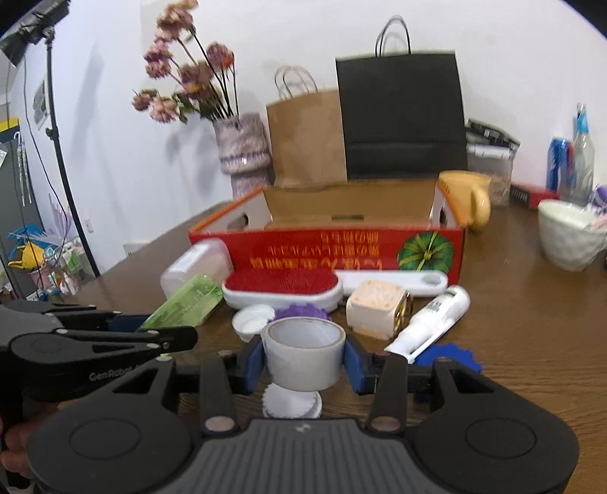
Q1. Quick check: the cream block wider than 8 centimetres? (Y/N)
A1. N

Q2. The red-topped white brush or the white tape roll: which one is farther away from the camera? Use a full sentence.
A2. Of the red-topped white brush and the white tape roll, the one farther from the camera is the red-topped white brush.

Q3. hey which is further back, the open red cardboard box or the cream block
Use a full sentence.
A3. As for the open red cardboard box and the cream block, the farther away is the open red cardboard box.

Q4. Estimate how far the red-topped white brush located at (280, 290) lies from the white tube located at (433, 319) in the physical scene. Use a full sentence.
A4. Measured point to point, the white tube and the red-topped white brush are 14.4 centimetres apart.

